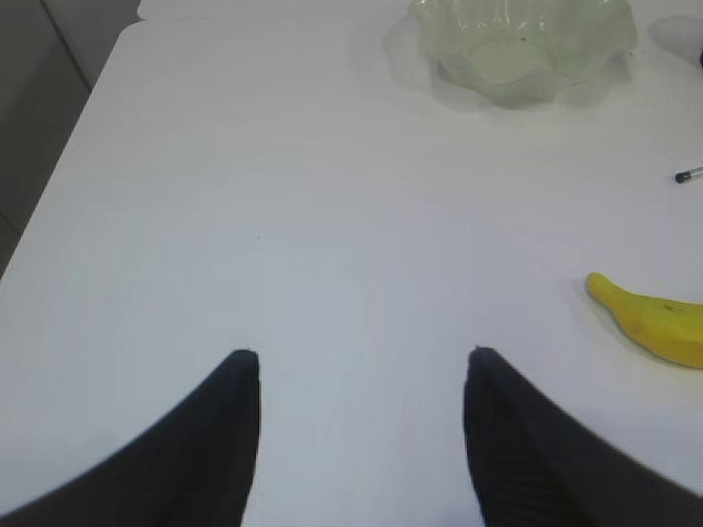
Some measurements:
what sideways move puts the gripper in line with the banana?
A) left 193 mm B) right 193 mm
B)
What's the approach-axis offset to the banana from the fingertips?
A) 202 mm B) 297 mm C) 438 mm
A)
